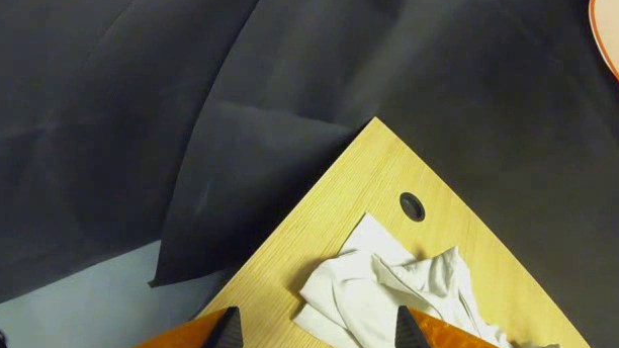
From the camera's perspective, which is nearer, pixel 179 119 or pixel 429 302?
pixel 429 302

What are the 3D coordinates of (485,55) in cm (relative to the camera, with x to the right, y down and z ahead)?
(27.9, -22.0, 43.0)

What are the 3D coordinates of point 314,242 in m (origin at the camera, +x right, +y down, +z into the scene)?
(0.005, 0.089, 0.364)

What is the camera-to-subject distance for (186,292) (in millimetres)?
686

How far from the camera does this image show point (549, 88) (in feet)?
1.31

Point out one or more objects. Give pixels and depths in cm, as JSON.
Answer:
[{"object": "trousers", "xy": [371, 292], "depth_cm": 34.7}, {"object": "black booth cloth", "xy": [127, 69], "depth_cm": 34.0}]

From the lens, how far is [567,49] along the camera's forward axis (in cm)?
34.4

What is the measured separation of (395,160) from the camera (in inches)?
22.41

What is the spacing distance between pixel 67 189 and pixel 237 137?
0.31 m

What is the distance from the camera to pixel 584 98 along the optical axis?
0.37 metres

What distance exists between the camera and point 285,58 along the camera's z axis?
0.48 meters

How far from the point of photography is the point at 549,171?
467 millimetres

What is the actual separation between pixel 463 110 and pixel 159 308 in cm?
78.5

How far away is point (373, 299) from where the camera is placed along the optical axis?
13.44 inches

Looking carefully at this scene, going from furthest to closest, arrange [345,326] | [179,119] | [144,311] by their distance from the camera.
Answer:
[144,311]
[179,119]
[345,326]

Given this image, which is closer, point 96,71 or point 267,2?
point 96,71

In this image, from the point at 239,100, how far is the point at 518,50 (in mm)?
462

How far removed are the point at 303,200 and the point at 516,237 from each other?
0.49 metres
